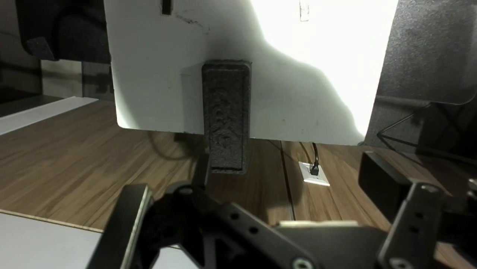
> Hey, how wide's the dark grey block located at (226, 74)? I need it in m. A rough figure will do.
around 0.05 m
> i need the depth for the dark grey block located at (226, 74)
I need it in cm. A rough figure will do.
around 28 cm
